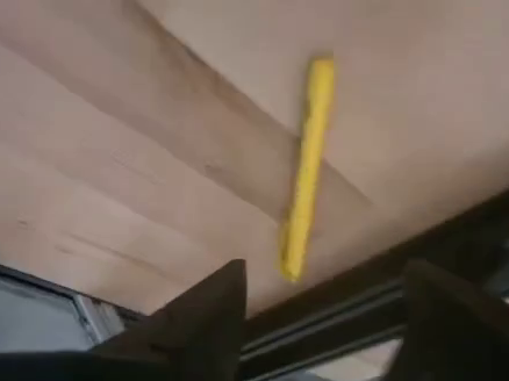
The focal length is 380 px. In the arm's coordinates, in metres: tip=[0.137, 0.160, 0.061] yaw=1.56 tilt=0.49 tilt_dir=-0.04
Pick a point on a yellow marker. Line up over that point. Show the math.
Yellow marker: pixel (307, 164)
Spot straight below the gripper: (322, 136)
Error right in the image ≈ -0.006 m
Error up in the image ≈ -0.013 m
Image right, in the arm's axes = (cos(yaw), sin(yaw)) = (cos(1.56), sin(1.56)) = (0.011, 1.000)
Image up, in the arm's axes = (-sin(yaw), cos(yaw)) = (-1.000, 0.011)
Move = error right × image right + error up × image up = -0.006 × (0.011, 1.000) + (-0.013) × (-1.000, 0.011) = (0.013, -0.006) m
Goal = tip + move = (0.137, 0.160) + (0.013, -0.006) = (0.150, 0.154) m
Length of the move = √(0.013² + (-0.006)²) = 0.014 m
Already lined up (within 0.02 m)? 0.014 < 0.02, so yes
